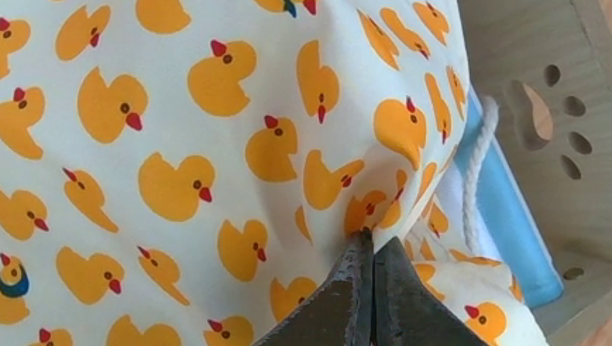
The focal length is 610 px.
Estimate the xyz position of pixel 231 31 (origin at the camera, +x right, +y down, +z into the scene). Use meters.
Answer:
(-0.019, -0.037, 0.165)

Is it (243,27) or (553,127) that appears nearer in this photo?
(243,27)

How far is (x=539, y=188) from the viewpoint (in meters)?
0.29

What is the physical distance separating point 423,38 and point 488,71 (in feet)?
0.42

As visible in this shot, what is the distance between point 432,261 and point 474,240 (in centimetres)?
7.2

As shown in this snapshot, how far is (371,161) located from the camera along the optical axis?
0.14m

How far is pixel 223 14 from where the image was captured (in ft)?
0.54

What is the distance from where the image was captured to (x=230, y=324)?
0.18m

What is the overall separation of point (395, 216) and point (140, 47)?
8.6 centimetres

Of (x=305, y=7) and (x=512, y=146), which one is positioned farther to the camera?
(x=512, y=146)

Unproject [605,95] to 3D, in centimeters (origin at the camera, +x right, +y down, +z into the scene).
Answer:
(11.9, -3.1, 22.9)

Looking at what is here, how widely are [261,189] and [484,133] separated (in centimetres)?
13.0

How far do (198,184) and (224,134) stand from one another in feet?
0.05

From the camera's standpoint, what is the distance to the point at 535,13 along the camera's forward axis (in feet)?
0.80

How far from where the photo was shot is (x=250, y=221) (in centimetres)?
16.9

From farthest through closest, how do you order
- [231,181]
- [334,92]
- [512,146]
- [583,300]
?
1. [512,146]
2. [583,300]
3. [231,181]
4. [334,92]

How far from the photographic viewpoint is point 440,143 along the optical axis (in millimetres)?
158

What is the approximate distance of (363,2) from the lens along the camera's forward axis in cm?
17.0

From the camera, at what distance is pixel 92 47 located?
187mm

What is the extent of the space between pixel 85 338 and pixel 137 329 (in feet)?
0.06

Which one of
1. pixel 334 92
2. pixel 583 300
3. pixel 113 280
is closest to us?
pixel 334 92

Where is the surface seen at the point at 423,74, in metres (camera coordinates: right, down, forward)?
(0.032, -0.027, 0.162)
